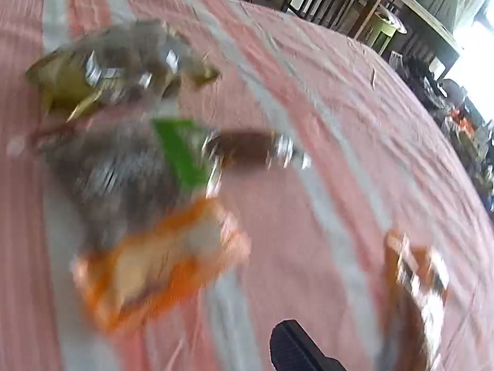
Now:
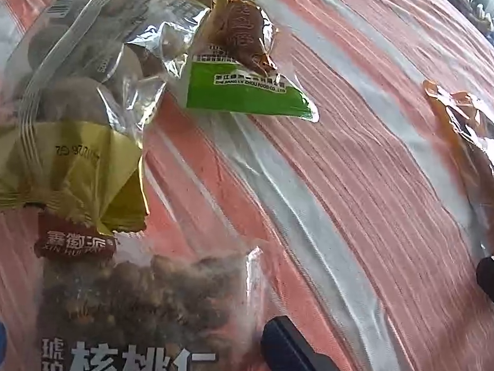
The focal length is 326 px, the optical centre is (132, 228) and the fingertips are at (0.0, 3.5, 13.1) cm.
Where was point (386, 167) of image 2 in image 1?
[317, 292]
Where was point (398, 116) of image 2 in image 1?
[348, 254]
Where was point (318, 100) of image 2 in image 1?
[283, 222]
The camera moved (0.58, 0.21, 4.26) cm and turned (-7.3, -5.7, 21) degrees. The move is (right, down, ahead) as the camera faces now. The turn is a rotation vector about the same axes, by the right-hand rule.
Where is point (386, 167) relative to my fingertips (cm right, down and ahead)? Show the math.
Same point in image 1: (317, 292)
Lens distortion: too large to triangulate
Depth ≈ 13.6 cm
Right of the camera ≈ 13.9 cm
Down from the camera ≈ -3.3 cm
From the fingertips = (right, down, depth) - fingertips = (13.9, -3.3, 13.6) - (0.0, 3.5, 13.1) = (13.9, -6.8, 0.5) cm
Between the fingers? no
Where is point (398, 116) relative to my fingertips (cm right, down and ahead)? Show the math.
Same point in image 1: (348, 254)
Lens distortion: too large to triangulate
Depth ≈ 14.9 cm
Right of the camera ≈ 17.2 cm
Down from the camera ≈ -7.2 cm
From the fingertips = (right, down, depth) - fingertips = (17.2, -7.2, 14.9) - (0.0, 3.5, 13.1) = (17.2, -10.7, 1.8) cm
Between the fingers? no
